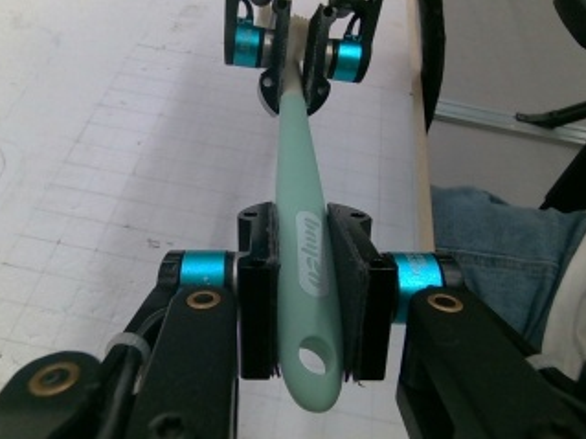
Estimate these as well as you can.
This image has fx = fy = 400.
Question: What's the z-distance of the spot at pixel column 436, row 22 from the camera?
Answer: The spot at pixel column 436, row 22 sits about 35.5 centimeters away.

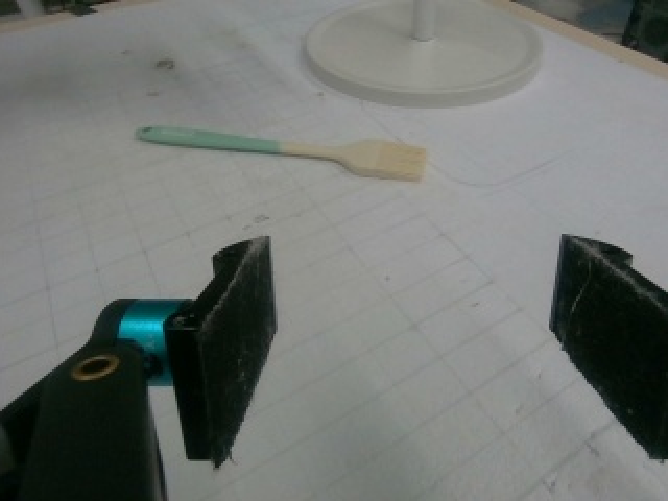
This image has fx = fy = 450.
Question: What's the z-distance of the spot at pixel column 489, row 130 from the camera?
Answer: The spot at pixel column 489, row 130 sits about 31.0 centimeters away.

